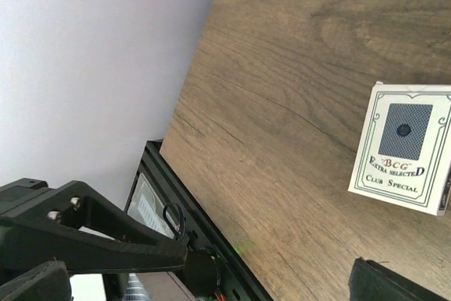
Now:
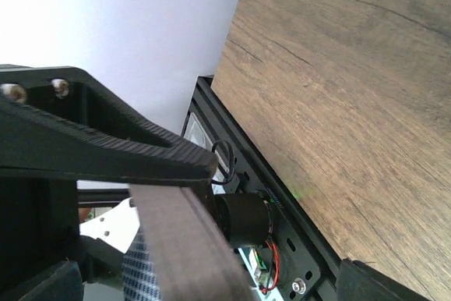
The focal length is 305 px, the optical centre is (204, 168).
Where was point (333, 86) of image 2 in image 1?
[262, 163]
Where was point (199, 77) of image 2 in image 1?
[148, 141]
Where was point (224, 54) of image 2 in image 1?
[172, 125]
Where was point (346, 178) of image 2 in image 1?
[276, 237]
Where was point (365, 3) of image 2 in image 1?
[280, 105]
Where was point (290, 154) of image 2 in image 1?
[232, 215]
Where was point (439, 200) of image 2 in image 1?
[339, 253]
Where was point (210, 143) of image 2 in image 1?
[161, 204]
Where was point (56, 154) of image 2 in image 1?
[95, 259]
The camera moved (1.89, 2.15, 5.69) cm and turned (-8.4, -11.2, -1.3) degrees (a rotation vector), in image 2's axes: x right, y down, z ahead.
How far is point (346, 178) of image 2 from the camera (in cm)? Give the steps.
Match in image 1: (276, 237)
Lens distortion: small
Without the rotation = (276, 237) rotated by (8.4, 11.2, 1.3) degrees = (339, 196)
Disparity in y = 196 - 178 = 18 px
Pixels from centre = 196 - 168 = 28 px
Depth = (focal length * move down - pixels from centre * move ahead) / disparity = (305 * 2.15 - 28 * 5.69) / 18 = (655.75 - 159.32) / 18 = 496.43 / 18 = 27.6 cm
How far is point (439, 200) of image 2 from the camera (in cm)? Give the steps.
Match in image 1: (339, 253)
Lens distortion: small
Without the rotation = (339, 253) rotated by (8.4, 11.2, 1.3) degrees = (410, 217)
Disparity in x = 410 - 439 = -29 px
Pixels from centre = 410 - 204 = 206 px
Depth = (focal length * move right - pixels from centre * move ahead) / disparity = (305 * 1.89 - 206 * 5.69) / (-29) = (576.45 - 1172.14) / (-29) = -595.69 / (-29) = 20.5 cm
